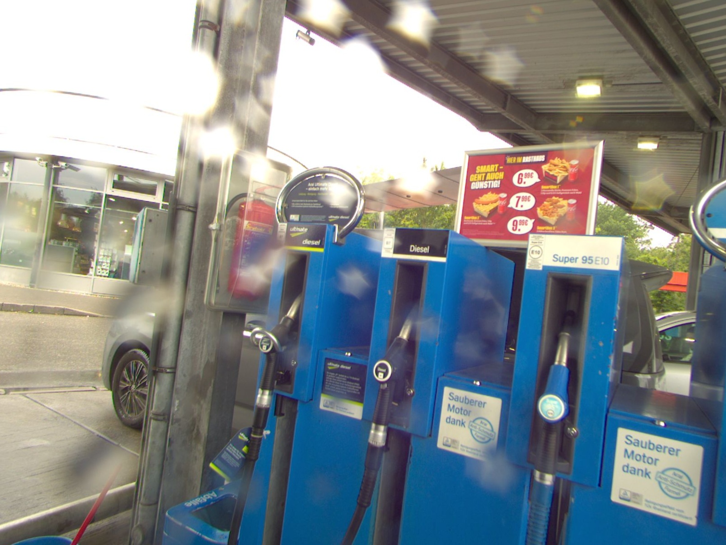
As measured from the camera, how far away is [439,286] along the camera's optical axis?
1.28 meters

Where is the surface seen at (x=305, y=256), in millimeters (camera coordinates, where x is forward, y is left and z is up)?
(1385, 176, 47)

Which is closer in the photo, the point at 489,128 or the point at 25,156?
the point at 489,128

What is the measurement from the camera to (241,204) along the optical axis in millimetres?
1847

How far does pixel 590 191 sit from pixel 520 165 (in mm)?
229

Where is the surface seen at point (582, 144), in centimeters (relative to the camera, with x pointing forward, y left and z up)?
(116, -58, 32)

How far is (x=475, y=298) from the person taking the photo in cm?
129

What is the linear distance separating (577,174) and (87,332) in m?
9.11

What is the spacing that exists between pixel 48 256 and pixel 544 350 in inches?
615

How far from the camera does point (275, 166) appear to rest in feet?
6.41

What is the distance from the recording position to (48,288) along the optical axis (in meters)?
13.4

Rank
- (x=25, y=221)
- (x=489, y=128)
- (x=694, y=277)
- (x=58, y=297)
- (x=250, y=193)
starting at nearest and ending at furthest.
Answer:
(x=694, y=277) < (x=489, y=128) < (x=250, y=193) < (x=58, y=297) < (x=25, y=221)

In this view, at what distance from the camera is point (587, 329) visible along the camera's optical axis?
6.93 feet

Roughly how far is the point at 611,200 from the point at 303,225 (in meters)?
0.94

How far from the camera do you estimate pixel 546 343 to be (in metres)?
2.16

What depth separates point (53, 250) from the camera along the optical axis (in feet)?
45.9

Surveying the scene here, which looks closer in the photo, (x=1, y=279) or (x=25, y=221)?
(x=1, y=279)

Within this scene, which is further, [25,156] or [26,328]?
[25,156]

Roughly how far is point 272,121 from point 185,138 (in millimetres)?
505

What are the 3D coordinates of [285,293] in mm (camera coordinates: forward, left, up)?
(1945, 332, -86)

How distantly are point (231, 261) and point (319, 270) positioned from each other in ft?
2.20

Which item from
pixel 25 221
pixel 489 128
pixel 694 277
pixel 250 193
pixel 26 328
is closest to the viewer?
pixel 694 277

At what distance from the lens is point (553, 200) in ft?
4.12
